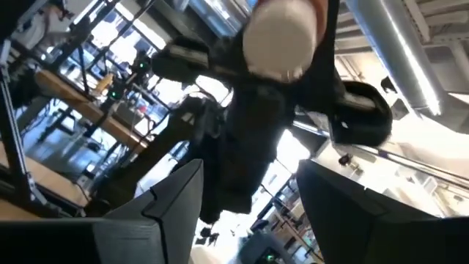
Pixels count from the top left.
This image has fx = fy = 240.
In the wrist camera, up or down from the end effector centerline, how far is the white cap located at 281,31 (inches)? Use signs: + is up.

2.3

